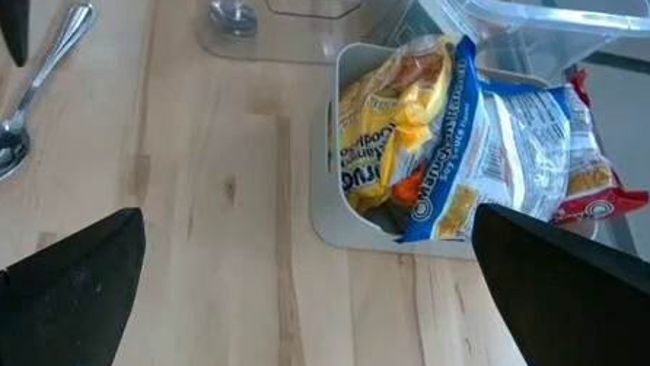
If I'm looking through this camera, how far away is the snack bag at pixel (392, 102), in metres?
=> 0.310m.
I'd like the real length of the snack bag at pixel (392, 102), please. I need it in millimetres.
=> About 116mm, I think.
